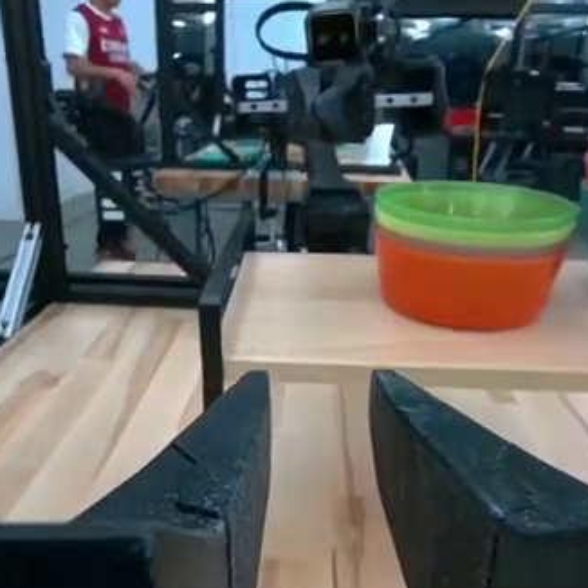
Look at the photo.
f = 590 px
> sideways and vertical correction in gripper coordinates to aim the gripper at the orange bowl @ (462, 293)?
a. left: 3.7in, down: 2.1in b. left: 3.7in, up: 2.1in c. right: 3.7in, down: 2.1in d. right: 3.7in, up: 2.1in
c
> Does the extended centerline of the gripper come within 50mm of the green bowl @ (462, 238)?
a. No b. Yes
a
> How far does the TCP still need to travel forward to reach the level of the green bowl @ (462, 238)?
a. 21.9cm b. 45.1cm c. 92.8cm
a
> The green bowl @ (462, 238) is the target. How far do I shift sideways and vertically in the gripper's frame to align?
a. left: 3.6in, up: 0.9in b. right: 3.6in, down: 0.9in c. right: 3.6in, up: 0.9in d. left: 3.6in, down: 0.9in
b
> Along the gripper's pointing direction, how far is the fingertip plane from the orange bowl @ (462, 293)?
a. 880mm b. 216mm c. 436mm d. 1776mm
b
